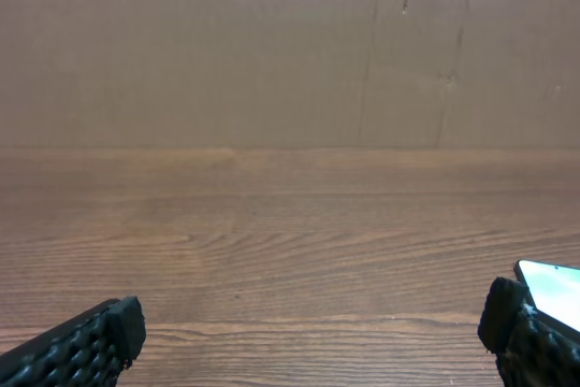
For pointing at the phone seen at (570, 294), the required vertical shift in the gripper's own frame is down.
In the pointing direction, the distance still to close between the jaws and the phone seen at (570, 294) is 7.0 in.
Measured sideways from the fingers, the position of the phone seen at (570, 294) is 10.0 in right.
